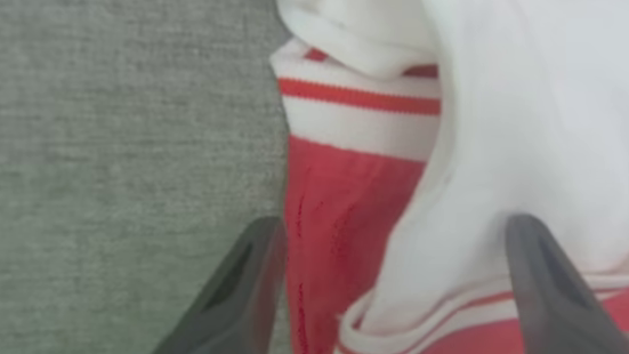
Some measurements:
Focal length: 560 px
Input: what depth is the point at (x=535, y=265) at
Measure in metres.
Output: 0.085 metres.
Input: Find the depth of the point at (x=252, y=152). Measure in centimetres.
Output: 12.3 centimetres.
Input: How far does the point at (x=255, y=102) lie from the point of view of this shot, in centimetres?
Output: 12.4 centimetres.
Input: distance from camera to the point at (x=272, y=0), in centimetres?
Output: 12.5 centimetres.
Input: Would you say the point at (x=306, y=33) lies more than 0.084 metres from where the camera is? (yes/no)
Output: Yes.
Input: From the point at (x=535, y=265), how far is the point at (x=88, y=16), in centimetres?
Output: 9.7 centimetres.
